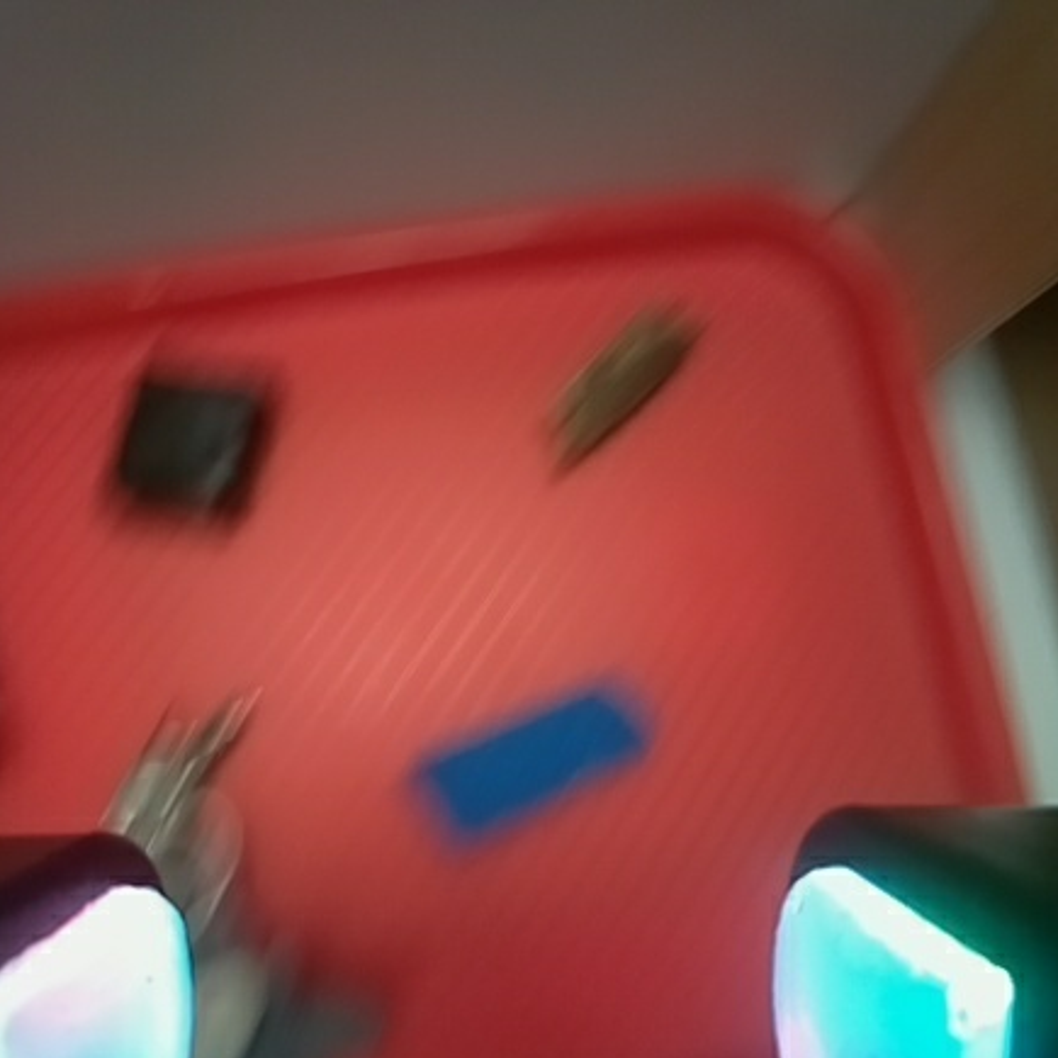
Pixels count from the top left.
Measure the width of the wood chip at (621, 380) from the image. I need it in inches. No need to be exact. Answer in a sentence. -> To fit around the wood chip at (621, 380), the fingers should spread 1 in.
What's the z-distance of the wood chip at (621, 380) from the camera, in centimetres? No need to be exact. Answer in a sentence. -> The range from the camera to the wood chip at (621, 380) is 27 cm.
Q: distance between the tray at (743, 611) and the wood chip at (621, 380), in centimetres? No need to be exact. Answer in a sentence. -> As the crow flies, the tray at (743, 611) to the wood chip at (621, 380) is 9 cm.
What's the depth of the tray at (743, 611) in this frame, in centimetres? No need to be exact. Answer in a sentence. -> The camera sees the tray at (743, 611) at a depth of 27 cm.
